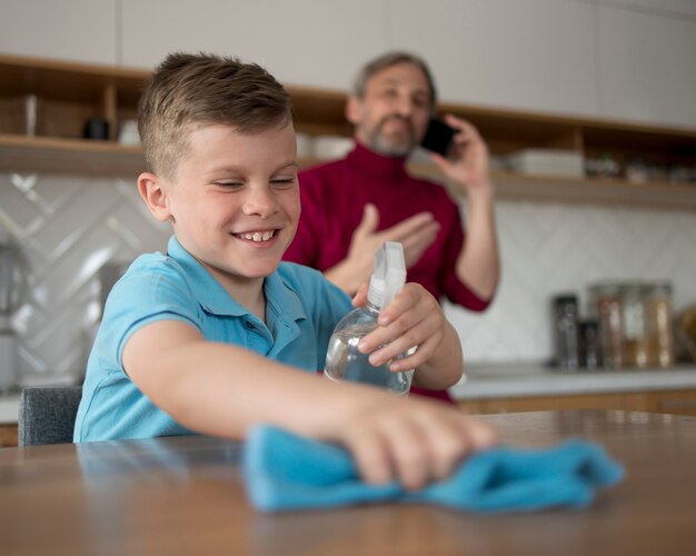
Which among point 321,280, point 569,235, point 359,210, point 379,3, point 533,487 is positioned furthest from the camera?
point 569,235

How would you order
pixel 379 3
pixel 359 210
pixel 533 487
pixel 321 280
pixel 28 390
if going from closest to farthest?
1. pixel 533 487
2. pixel 28 390
3. pixel 321 280
4. pixel 359 210
5. pixel 379 3

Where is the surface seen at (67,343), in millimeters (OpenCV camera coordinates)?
(-848, 196, 2527)

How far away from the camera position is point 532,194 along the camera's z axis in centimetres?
319

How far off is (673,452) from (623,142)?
308 cm

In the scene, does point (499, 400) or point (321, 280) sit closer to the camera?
point (321, 280)

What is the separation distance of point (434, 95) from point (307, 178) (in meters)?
0.46

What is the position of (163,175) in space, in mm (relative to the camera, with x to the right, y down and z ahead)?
(-227, -127, 1032)

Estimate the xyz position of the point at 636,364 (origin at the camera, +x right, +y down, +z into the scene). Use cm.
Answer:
(108, 32, 313)

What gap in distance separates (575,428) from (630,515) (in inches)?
14.5

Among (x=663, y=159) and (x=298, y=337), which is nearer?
(x=298, y=337)

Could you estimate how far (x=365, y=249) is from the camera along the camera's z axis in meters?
1.72

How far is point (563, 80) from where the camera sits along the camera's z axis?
309 centimetres

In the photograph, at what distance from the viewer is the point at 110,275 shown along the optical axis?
2.40 meters

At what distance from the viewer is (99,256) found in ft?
8.49

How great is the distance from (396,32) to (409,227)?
4.56 ft

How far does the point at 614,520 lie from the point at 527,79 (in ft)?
9.27

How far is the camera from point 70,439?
1.02 meters

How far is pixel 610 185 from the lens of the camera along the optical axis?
308cm

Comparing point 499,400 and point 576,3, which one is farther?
point 576,3

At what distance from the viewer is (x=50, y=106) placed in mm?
2600

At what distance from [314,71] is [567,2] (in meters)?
1.12

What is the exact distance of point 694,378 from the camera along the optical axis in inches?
111
